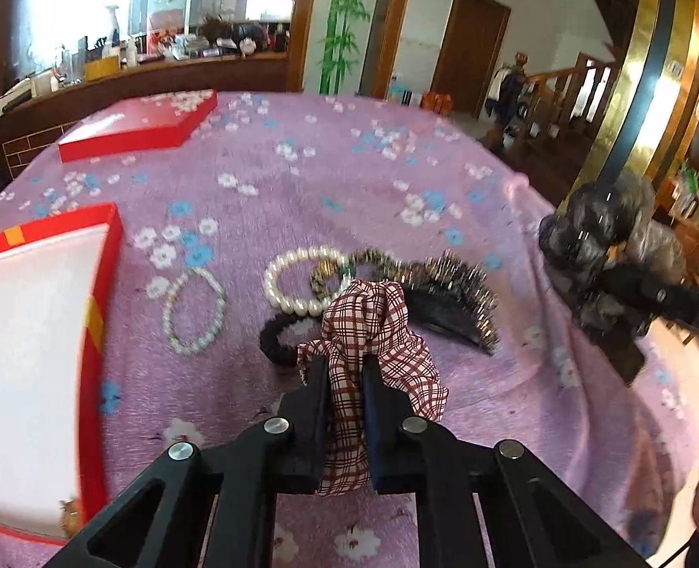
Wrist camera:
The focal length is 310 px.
Input: What's the distance to the tablecloth at (x=298, y=183) from the camera position? A rough figure will do. Write numbers in words.
Output: three hundred twenty-eight millimetres
Input: With the surface at (x=163, y=261) as zero, what's the depth of the surface at (x=273, y=108)? A rough figure will do. Write numbers in words.
Output: three hundred twelve millimetres
Input: Any idea how far the soft plaid scrunchie at (x=374, y=330) is from the tablecloth at (x=298, y=183)? A rough figure will do. Write numbers in words.
Output: two hundred fifty-four millimetres
Input: Could you tell me how far apart the surface at (x=273, y=108) and the surface at (x=576, y=372) really are? A rough figure will do. Write numbers in words.
Output: six hundred twenty-eight millimetres
Input: Could you check which is nearer to the camera, the soft plaid scrunchie at (x=374, y=330) or the surface at (x=576, y=372)?
Output: the soft plaid scrunchie at (x=374, y=330)
